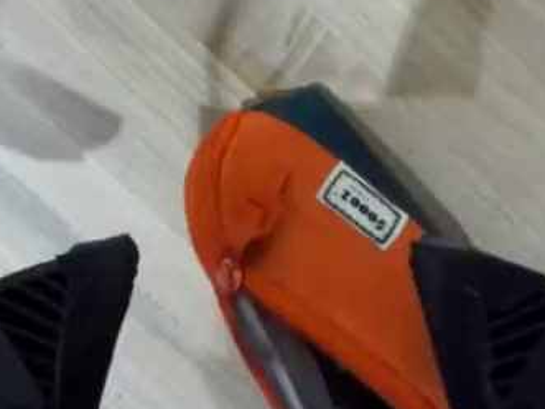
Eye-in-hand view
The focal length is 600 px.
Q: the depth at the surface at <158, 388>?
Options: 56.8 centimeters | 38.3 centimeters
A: 38.3 centimeters
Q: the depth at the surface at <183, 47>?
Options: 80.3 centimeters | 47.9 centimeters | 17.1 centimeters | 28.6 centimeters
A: 28.6 centimeters
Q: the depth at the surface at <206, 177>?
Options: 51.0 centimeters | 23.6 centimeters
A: 23.6 centimeters
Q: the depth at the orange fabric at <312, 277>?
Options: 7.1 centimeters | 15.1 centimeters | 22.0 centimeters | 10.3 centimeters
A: 22.0 centimeters
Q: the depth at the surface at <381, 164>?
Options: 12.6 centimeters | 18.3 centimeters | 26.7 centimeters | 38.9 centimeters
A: 26.7 centimeters
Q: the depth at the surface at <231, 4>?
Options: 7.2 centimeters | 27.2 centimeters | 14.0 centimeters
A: 27.2 centimeters
